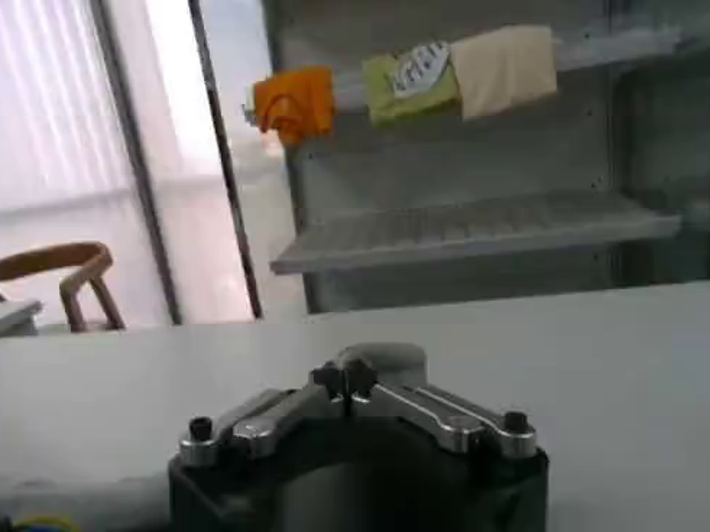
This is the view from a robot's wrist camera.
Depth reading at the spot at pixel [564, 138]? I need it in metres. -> About 1.35 metres.
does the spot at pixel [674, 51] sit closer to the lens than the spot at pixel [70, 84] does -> yes
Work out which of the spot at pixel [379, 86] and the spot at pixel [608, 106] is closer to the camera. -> The spot at pixel [379, 86] is closest.
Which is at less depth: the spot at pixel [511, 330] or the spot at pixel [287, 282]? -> The spot at pixel [511, 330] is the nearer one.
